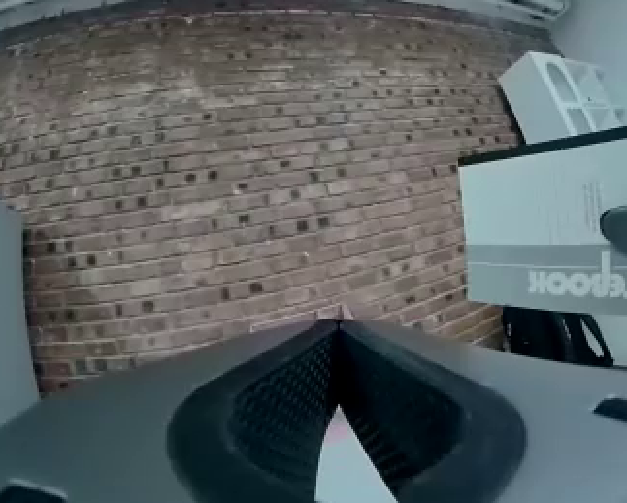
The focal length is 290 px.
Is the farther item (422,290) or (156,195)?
(422,290)

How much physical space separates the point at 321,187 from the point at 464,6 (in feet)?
5.57

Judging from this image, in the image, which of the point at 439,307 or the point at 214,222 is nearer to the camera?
the point at 214,222

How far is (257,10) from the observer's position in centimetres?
108.4

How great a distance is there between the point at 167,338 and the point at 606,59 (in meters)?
3.02

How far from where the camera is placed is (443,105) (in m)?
1.22

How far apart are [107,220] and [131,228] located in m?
0.09

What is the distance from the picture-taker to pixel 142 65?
97.4 cm

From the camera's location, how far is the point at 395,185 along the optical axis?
1133 mm

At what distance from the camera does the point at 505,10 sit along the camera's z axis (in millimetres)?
1449

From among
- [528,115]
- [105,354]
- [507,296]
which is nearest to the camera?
[507,296]

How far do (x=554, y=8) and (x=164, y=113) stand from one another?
2.66m

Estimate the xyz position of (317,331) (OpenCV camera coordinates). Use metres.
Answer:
(0.001, 0.029, 0.109)

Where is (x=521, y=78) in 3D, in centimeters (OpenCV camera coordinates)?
(107.8, -84.2, 110.6)

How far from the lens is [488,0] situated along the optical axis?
1.22 metres

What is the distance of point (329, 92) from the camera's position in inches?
43.91

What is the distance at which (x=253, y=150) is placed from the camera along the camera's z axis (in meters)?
1.04

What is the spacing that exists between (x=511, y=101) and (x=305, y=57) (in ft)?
3.73

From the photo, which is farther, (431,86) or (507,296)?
(431,86)

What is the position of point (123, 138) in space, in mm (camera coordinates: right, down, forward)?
(-725, -383, 952)

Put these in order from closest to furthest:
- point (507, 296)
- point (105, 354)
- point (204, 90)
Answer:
point (507, 296)
point (105, 354)
point (204, 90)

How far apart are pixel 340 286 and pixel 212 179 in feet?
1.95

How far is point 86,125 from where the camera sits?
36.36 inches
